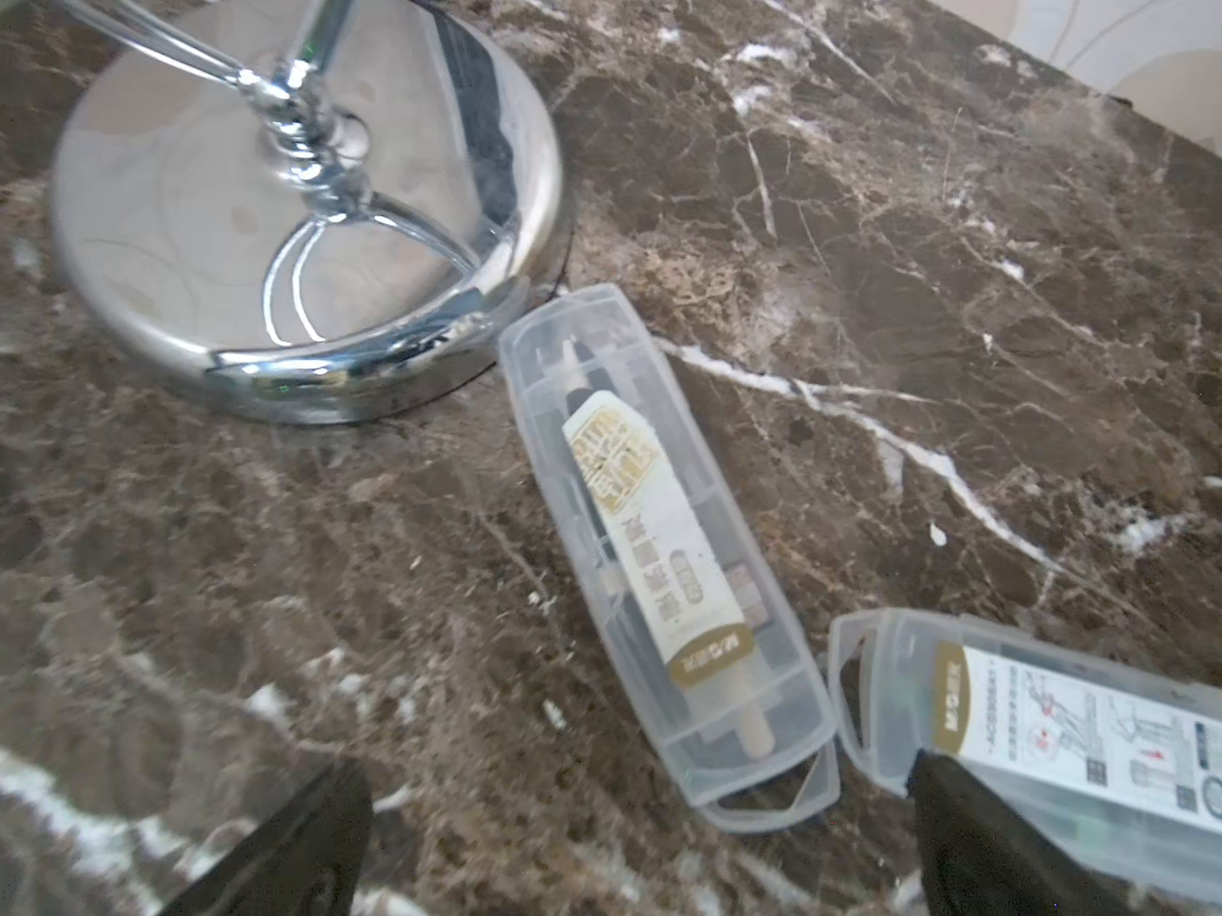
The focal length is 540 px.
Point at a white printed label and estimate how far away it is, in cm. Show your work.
Pixel: (1070, 732)
Edge pixels: (1145, 811), (1176, 708)
Span in pixels = sqrt((1176 - 1145)^2 + (811 - 708)^2) = 108 px
True span: about 2.6 cm
Depth = focal length * true span / span in pixels = 540 * 2.6 / 108 = 13.0 cm
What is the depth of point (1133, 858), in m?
0.13
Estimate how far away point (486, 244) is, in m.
0.16
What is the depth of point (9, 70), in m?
0.18
